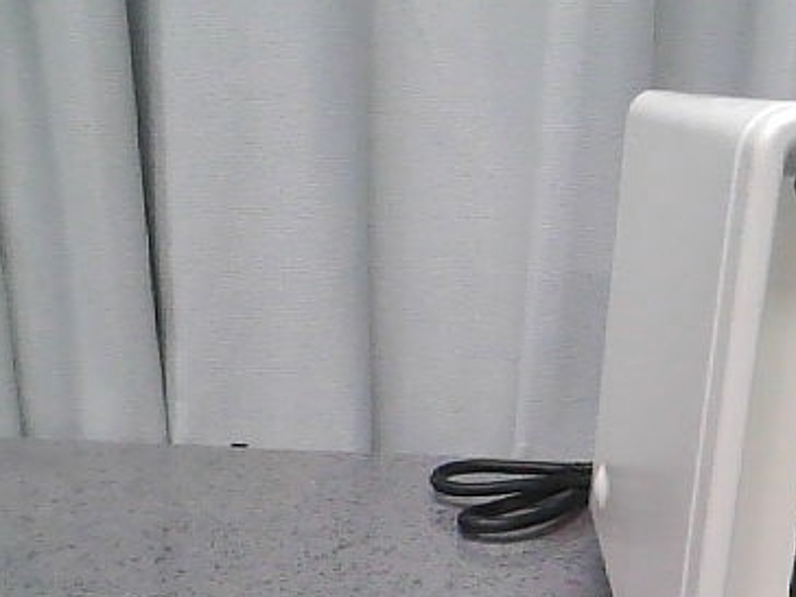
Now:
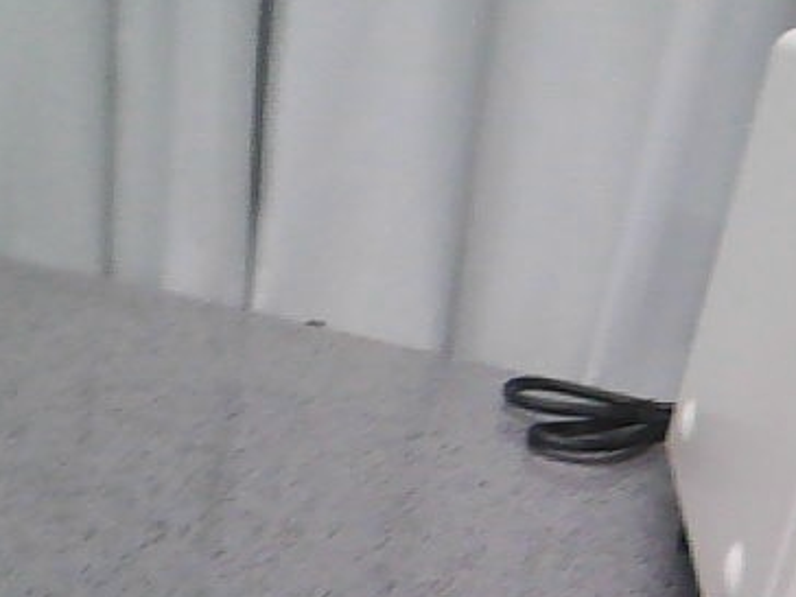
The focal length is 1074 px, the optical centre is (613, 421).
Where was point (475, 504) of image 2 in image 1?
out of view
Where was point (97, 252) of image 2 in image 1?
[9, 415]
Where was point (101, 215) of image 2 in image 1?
[8, 378]
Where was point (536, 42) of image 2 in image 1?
[408, 141]
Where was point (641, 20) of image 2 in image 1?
[505, 105]
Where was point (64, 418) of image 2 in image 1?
out of view
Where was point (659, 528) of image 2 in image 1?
[596, 594]
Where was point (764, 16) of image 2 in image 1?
[619, 83]
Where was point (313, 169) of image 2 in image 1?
[211, 298]
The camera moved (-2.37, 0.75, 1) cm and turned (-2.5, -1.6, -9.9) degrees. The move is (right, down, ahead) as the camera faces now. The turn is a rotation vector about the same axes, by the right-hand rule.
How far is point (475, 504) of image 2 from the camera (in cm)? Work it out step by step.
In image 1: out of view, so can't triangulate
Depth ≈ 43.5 cm
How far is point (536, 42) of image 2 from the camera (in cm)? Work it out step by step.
In image 1: (408, 141)
Lens distortion: small
With the camera's turn undone = (408, 141) rotated by (2.5, 1.6, 9.9) degrees = (492, 63)
Parallax in x = 492 - 536 = -44 px
Pixels from centre = 492 - 613 = -121 px
Depth = (focal length · move right - pixels from centre · move ahead) / parallax = (1074 · (-2.37) - (-121) · 1) / (-44) = (-2545.38 - (-121)) / (-44) = -2424.38 / (-44) = 55.1 cm
